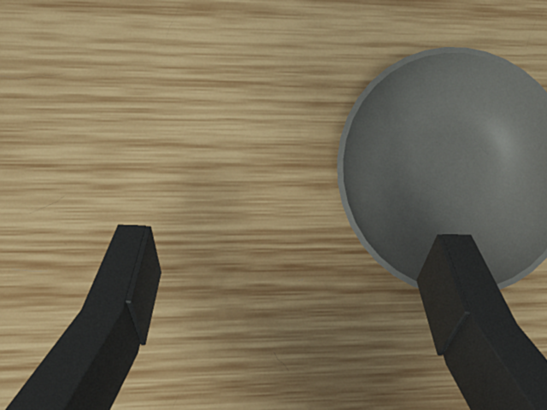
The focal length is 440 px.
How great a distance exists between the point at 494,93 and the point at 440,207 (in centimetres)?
6.7

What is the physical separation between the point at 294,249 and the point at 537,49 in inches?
7.27

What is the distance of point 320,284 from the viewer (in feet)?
0.794

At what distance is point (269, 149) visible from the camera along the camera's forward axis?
24.2 centimetres

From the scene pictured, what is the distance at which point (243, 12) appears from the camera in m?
0.243

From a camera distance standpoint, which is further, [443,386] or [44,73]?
[443,386]

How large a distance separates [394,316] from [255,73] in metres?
0.154

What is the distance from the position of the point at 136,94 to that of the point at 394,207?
0.153 metres

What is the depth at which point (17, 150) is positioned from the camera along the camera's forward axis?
22.4 cm

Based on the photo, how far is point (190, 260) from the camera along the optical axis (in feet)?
0.765

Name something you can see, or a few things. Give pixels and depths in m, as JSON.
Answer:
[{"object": "bowl", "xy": [456, 163], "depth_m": 0.252}]

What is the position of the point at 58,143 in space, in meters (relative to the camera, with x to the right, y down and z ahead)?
(-0.113, -0.032, 0.227)

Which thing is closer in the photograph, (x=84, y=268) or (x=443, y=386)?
(x=84, y=268)

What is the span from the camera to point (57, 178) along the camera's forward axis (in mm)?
226

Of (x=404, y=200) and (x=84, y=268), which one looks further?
(x=404, y=200)

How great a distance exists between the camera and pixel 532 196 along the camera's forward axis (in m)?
0.245

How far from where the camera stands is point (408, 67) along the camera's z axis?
0.229 metres

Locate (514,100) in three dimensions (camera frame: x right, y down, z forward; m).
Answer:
(0.128, -0.056, 0.242)
